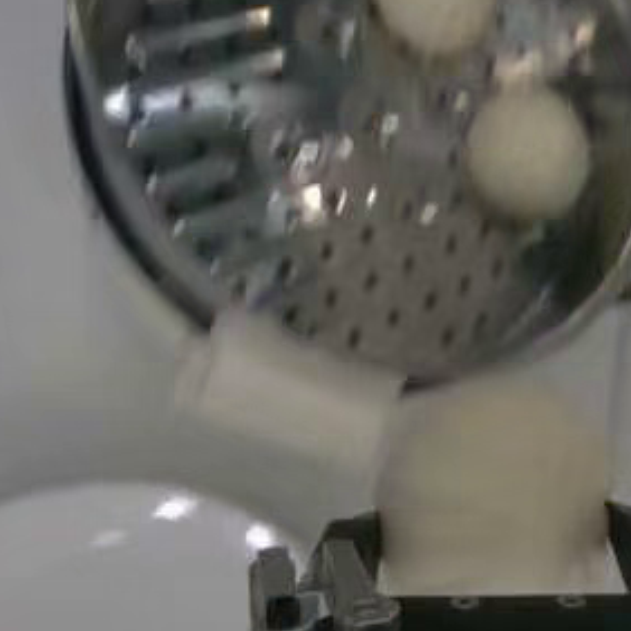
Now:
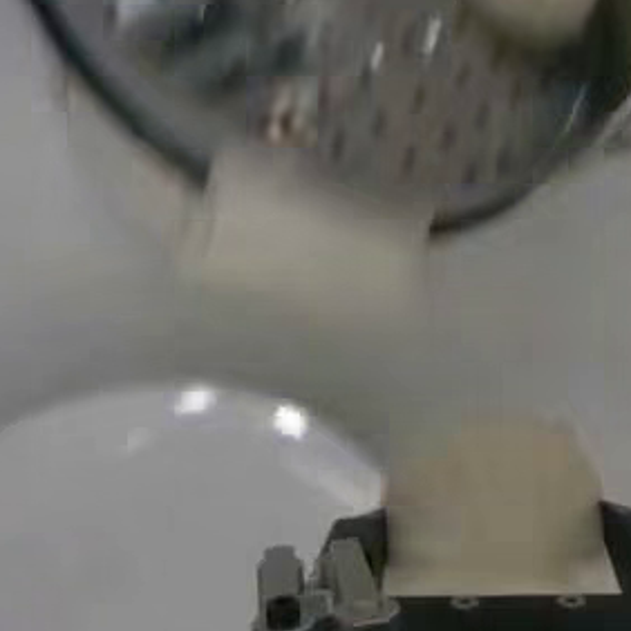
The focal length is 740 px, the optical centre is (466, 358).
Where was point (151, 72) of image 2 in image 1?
[171, 230]
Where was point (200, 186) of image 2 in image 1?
[203, 332]
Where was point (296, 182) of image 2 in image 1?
[286, 347]
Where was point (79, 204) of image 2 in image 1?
[88, 310]
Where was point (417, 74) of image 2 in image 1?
[409, 243]
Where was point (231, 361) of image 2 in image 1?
[207, 468]
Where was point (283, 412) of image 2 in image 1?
[248, 525]
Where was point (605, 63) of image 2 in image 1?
[579, 247]
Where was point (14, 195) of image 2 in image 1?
[30, 297]
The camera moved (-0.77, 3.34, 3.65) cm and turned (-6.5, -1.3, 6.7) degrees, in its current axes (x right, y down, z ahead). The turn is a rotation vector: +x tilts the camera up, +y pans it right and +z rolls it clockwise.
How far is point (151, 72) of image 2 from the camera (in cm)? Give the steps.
Match in image 1: (171, 230)
Lens distortion: small
Corrected for the turn = (171, 230) rotated by (6.5, 1.3, -6.7) degrees = (166, 179)
Parallax in y = 179 - 72 = 107 px
Pixels from centre = 179 - 358 = -179 px
Depth = (focal length * move down - pixels from centre * move ahead) / parallax = (740 * 3.34 - (-179) * 3.65) / 107 = (2471.6 - (-653.35)) / 107 = 3124.95 / 107 = 29.2 cm
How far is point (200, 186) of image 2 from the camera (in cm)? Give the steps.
Match in image 1: (203, 332)
Lens distortion: small
Corrected for the turn = (203, 332) rotated by (6.5, 1.3, -6.7) degrees = (214, 278)
Parallax in y = 278 - 186 = 92 px
Pixels from centre = 278 - 358 = -80 px
Depth = (focal length * move down - pixels from centre * move ahead) / parallax = (740 * 3.34 - (-80) * 3.65) / 92 = (2471.6 - (-292)) / 92 = 2763.6 / 92 = 30.0 cm
